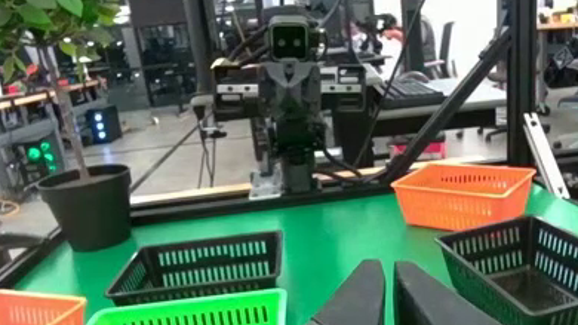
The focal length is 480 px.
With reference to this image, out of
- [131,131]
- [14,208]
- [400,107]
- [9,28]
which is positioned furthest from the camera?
[131,131]

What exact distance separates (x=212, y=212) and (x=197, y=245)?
0.720ft

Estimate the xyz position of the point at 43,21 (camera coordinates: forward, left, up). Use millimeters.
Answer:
(561, 263, 151)

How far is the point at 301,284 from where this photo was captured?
0.502 metres

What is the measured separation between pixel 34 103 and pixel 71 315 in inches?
151.73

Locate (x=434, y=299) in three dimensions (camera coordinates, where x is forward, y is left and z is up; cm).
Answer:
(7.9, -2.5, -2.3)

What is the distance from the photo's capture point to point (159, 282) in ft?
1.734

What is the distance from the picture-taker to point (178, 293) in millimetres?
433

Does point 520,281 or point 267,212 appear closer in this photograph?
point 520,281

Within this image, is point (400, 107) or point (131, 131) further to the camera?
point (131, 131)

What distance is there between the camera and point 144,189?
3.167m

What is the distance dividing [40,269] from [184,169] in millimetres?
2883

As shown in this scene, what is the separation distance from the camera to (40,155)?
12.062 ft

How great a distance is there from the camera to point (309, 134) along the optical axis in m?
0.742

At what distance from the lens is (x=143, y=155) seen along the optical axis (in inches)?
155.21

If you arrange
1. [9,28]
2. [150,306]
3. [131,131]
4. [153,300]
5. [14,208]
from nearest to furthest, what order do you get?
[150,306] < [153,300] < [9,28] < [14,208] < [131,131]

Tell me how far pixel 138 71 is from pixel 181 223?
4058 millimetres

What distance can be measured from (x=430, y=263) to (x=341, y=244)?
0.400ft

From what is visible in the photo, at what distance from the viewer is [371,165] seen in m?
0.991

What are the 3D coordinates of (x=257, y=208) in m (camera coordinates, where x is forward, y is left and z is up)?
(0.754, 0.048, -0.072)

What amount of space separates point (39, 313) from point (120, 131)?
14.272ft

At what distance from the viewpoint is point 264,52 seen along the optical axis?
2.049 ft

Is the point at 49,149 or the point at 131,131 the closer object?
the point at 49,149
